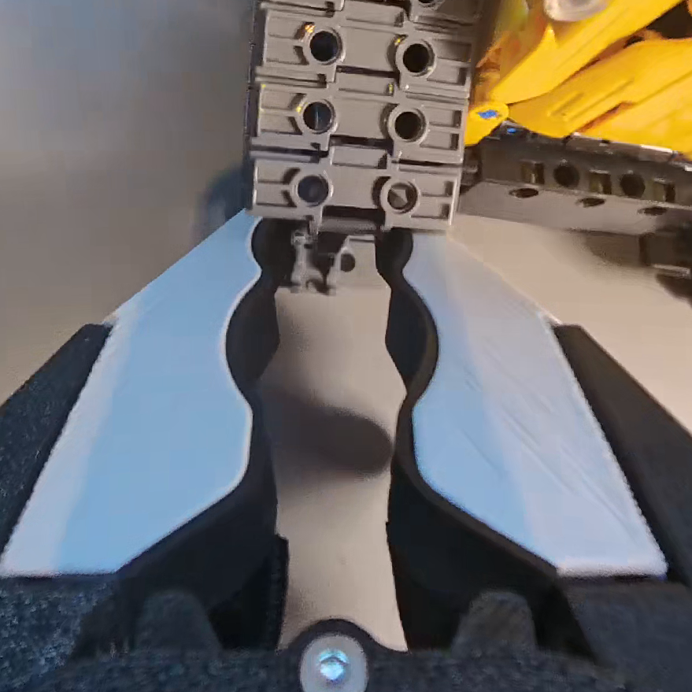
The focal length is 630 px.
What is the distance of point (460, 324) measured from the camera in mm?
95

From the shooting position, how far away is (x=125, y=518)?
7.1cm

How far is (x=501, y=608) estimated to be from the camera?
0.207ft

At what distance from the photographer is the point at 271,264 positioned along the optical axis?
0.118m

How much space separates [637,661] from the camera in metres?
0.061

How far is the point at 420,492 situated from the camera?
0.243 ft

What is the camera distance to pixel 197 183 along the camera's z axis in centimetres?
15.1
